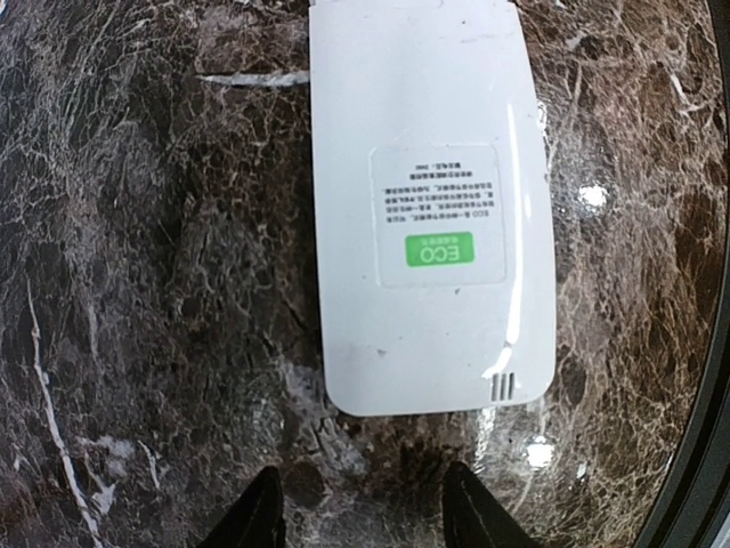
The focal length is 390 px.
Less than 200 mm from the camera: is that where the spot at (30, 385) is?
A) No
B) Yes
Answer:
B) Yes
i need the depth for the spot at (593, 513)
A) 99 mm
B) 62 mm
Answer:
A) 99 mm
Depth estimate for the spot at (504, 177), please.
A) 81 mm
B) 51 mm
C) 21 mm
D) 33 mm
Answer:
A) 81 mm
Give an estimate of the distance between the spot at (601, 346) and the spot at (593, 513).
A) 193 mm
B) 109 mm
C) 61 mm
D) 344 mm
Answer:
C) 61 mm
